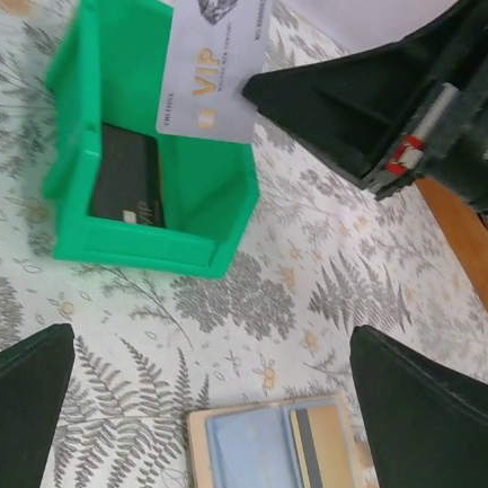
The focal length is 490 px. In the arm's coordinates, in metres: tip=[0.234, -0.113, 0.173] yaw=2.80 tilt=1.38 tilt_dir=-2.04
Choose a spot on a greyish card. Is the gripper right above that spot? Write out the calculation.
Greyish card: at (219, 27)
Spot straight below the gripper: (50, 419)
Error right in the picture ≈ 0.018 m
Error up in the picture ≈ 0.187 m
Picture right, in the arm's axes = (cos(yaw), sin(yaw)) = (cos(2.80), sin(2.80)) = (-0.942, 0.335)
Picture up, in the arm's axes = (-sin(yaw), cos(yaw)) = (-0.335, -0.942)
Move = error right × picture right + error up × picture up = 0.018 × (-0.942, 0.335) + 0.187 × (-0.335, -0.942) = (-0.080, -0.170) m
Target = tip + move = (0.234, -0.113) + (-0.080, -0.170) = (0.154, -0.283) m
Length of the move = √((-0.080)² + (-0.170)²) = 0.188 m
Lined up (within 0.02 m)? 0.188 ≥ 0.02, so no
